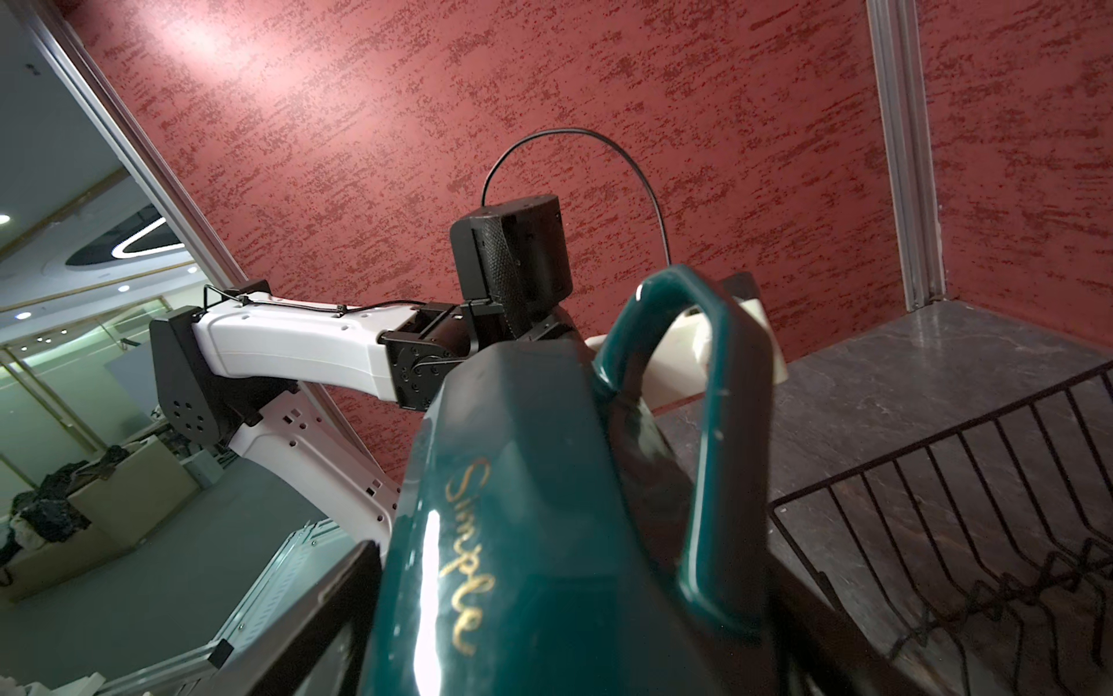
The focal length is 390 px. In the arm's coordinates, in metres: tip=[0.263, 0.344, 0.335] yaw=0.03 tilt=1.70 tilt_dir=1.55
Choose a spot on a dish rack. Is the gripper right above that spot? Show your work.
Dish rack: pixel (952, 542)
Where the gripper would land: below the image
Offset right in the image ≈ 0.248 m
Offset up in the image ≈ 0.190 m
Image right, in the arm's axes = (cos(yaw), sin(yaw)) = (cos(0.03), sin(0.03)) = (1.000, 0.030)
Image up, in the arm's axes = (-sin(yaw), cos(yaw)) = (-0.030, 1.000)
Move = offset right · image right + offset up · image up = 0.248 · (1.000, 0.030) + 0.190 · (-0.030, 1.000) = (0.242, 0.197) m
Target = tip + move = (0.263, 0.344) + (0.242, 0.197) = (0.505, 0.541) m
Length of the move = √(0.242² + 0.197²) = 0.312 m
Lined up (within 0.02 m)? 0.312 ≥ 0.02, so no
